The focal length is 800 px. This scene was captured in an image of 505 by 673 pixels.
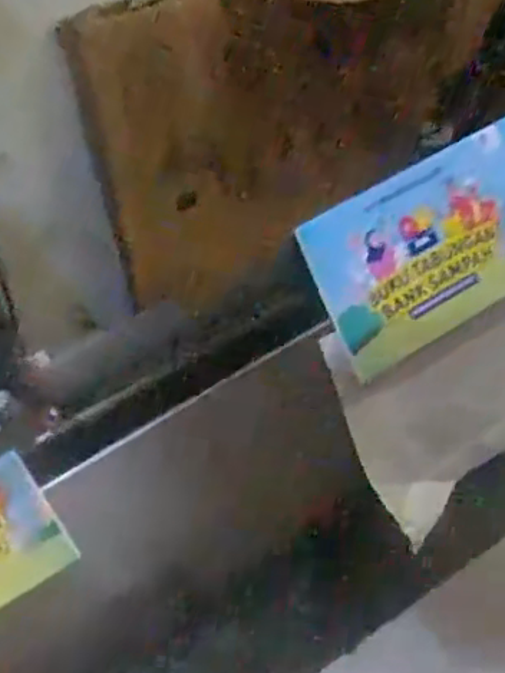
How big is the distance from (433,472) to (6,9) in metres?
0.64

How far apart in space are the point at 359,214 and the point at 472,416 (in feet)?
0.69

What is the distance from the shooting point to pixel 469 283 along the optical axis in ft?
1.73

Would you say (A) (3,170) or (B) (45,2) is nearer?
(B) (45,2)

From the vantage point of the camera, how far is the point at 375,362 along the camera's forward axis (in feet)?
1.69

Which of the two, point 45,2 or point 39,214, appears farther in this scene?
point 39,214

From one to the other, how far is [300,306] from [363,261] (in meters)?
0.05

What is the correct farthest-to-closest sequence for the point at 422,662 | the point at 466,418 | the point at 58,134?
the point at 58,134
the point at 466,418
the point at 422,662

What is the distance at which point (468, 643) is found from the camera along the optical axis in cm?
51.2

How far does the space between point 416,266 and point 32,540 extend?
286 millimetres

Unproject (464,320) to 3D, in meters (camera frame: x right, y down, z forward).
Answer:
(0.143, -0.011, 0.529)

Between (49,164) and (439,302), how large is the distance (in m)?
0.65

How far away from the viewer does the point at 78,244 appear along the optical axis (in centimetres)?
108.0

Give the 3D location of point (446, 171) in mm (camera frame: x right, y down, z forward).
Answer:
(125, -106, 508)

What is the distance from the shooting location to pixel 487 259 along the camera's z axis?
1.745 ft

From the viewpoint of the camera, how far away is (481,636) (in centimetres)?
51.7

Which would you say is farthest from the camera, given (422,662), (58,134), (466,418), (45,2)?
(58,134)

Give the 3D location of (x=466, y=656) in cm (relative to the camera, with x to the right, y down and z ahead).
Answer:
(14.0, 20.9, 50.5)

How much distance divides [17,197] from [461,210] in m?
0.68

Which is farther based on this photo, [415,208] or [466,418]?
[466,418]

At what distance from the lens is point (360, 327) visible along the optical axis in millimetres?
510

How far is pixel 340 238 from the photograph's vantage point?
0.50 m

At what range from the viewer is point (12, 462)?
450 millimetres
